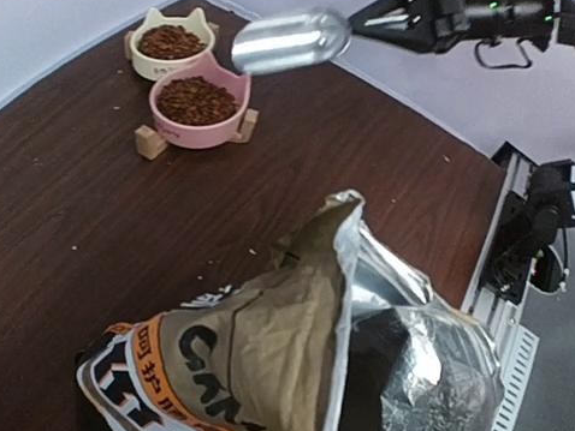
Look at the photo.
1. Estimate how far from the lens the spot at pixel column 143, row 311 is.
The depth is 39.5 cm.
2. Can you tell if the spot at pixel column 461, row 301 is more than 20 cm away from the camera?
Yes
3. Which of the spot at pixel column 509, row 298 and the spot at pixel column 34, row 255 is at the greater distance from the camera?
The more distant is the spot at pixel column 509, row 298.
